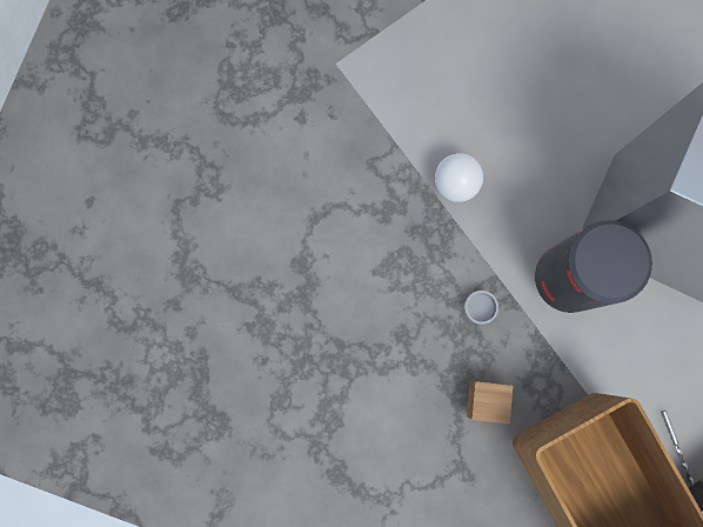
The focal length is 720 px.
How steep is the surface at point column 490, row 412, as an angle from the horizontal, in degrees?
About 0°.

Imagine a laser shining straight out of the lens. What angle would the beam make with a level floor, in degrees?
About 82°.

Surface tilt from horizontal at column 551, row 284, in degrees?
About 90°.

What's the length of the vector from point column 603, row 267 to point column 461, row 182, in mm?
About 154 mm.

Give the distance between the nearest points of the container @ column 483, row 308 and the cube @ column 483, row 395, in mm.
About 52 mm.

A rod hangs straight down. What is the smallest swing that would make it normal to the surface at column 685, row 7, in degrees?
About 0°.

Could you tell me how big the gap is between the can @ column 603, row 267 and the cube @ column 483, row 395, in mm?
About 84 mm.

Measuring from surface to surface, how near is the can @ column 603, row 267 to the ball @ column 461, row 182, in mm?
About 84 mm.

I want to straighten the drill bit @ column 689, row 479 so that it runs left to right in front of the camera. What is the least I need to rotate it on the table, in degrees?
About 71°.

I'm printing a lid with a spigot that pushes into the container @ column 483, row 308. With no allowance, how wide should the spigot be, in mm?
About 27 mm.

